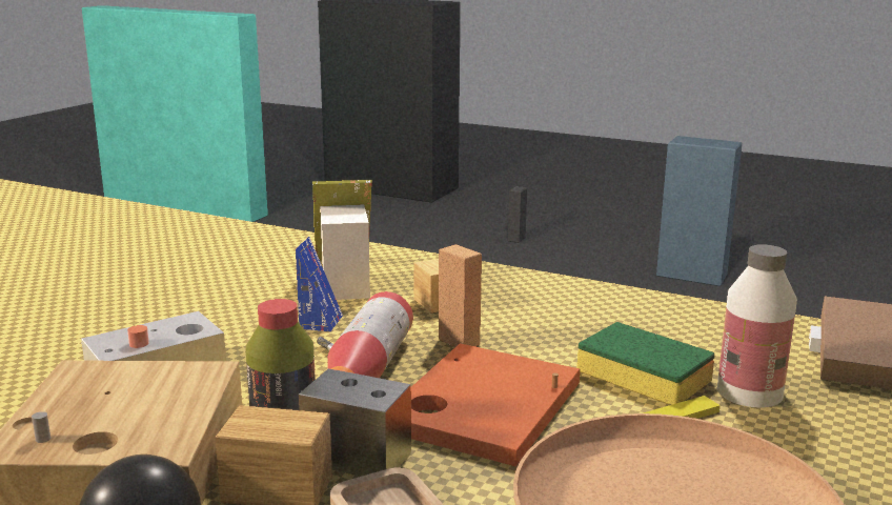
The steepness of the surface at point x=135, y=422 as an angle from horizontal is 0 degrees.
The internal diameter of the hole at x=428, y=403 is 3 centimeters.
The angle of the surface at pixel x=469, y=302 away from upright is 0 degrees.
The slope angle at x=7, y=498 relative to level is 90 degrees.
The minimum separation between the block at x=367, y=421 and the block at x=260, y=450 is 1 centimeter.
